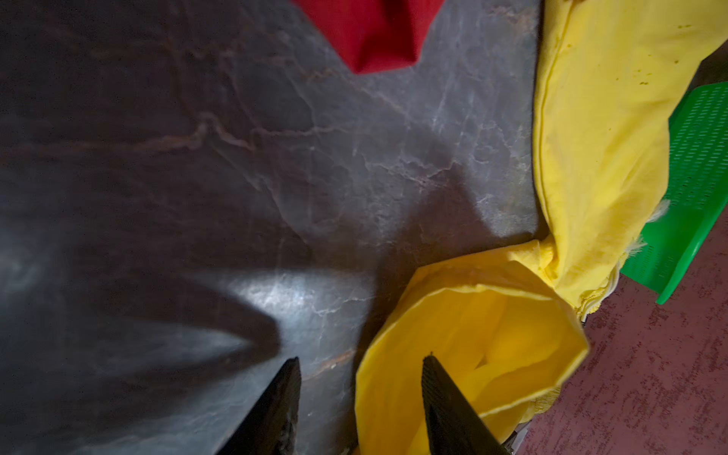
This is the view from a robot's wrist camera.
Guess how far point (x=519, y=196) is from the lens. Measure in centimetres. 18.7 centimetres
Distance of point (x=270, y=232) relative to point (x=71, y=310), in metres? 0.048 metres
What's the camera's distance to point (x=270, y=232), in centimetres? 8.3 centimetres
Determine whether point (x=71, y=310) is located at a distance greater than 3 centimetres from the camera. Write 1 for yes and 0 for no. 1
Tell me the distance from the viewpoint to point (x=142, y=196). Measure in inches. 2.4 inches
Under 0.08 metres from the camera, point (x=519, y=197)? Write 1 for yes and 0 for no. 0
